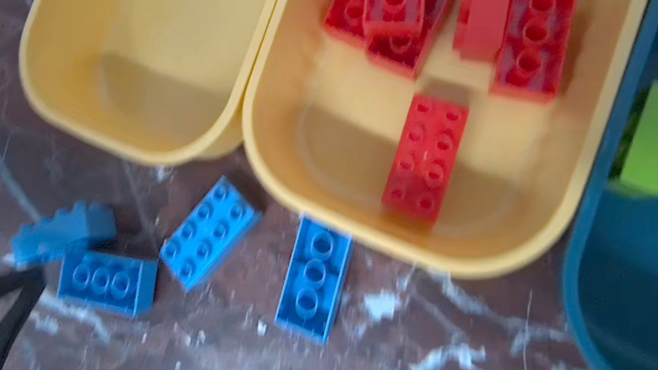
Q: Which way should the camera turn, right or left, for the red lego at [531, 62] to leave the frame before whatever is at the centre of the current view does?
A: left
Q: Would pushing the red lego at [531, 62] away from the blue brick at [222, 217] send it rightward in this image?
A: yes
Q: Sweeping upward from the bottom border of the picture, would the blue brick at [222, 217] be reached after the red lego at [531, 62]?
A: no
